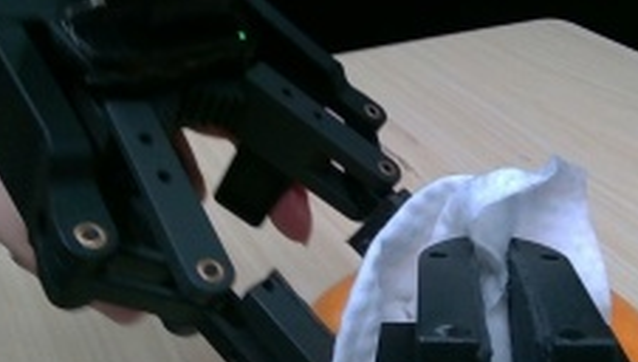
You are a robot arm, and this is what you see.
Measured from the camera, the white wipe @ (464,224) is 11.3 cm away.
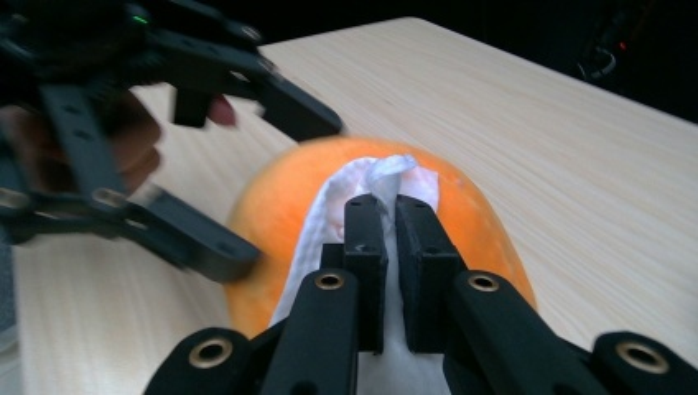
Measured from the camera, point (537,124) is 38.0 cm away.
